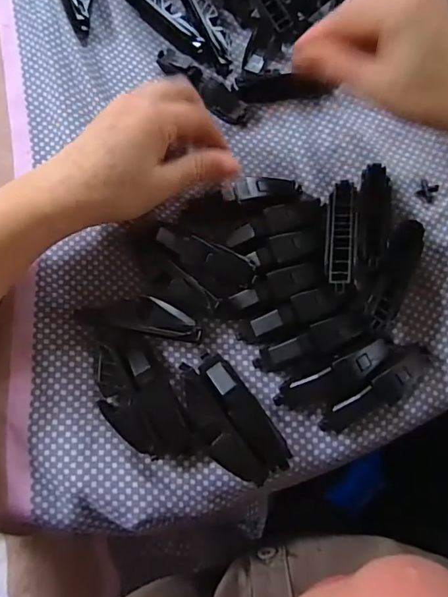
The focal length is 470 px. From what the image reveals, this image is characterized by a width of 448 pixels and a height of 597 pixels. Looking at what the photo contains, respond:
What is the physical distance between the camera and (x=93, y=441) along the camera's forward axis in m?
0.288

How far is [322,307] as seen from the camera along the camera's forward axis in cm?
28.9

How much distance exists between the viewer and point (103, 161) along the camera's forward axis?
10.00 inches

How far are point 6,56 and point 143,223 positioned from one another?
0.176m

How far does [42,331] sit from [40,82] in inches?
7.23

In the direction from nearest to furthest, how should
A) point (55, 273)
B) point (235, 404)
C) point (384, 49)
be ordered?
point (384, 49)
point (235, 404)
point (55, 273)

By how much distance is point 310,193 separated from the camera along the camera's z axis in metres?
0.326

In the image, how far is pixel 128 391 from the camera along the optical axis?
0.932ft

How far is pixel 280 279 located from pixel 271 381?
0.213 feet

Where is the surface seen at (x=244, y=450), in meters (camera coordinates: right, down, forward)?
(0.011, 0.086, 0.278)

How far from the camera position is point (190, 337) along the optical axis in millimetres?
292

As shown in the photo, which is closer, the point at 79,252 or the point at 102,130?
the point at 102,130

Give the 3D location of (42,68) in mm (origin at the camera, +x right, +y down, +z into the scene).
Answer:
(-134, -171, 338)

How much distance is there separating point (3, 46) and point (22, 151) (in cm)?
9.1

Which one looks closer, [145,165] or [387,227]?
[145,165]

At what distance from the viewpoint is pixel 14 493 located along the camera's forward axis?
11.30 inches

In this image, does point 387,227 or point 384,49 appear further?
point 387,227

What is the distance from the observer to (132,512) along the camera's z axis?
0.924 feet

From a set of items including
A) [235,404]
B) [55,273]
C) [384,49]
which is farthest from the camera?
[55,273]

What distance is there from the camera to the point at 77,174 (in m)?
0.254

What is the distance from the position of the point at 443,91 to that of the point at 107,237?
0.218 metres

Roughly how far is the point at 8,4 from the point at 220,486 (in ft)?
1.256

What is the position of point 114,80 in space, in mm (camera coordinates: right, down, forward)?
(-81, -162, 339)
